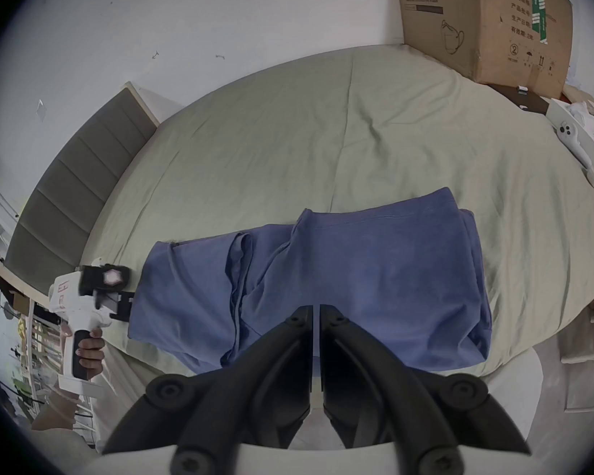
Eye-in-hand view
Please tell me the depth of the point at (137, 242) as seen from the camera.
0.366 metres
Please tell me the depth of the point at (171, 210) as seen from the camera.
0.370 metres
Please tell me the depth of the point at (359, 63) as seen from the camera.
0.494 metres
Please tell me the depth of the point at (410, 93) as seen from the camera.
0.329 metres
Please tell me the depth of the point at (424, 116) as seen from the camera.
0.281 metres
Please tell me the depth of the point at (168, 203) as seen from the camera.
0.390 metres
